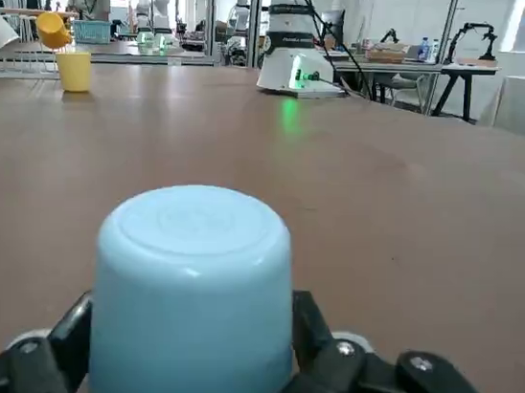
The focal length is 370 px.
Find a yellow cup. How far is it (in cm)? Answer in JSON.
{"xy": [53, 32], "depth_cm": 97.4}
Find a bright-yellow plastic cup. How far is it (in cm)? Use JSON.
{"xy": [75, 64], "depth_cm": 80.7}
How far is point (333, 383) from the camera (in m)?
0.079
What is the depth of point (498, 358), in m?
0.176
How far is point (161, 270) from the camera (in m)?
0.094
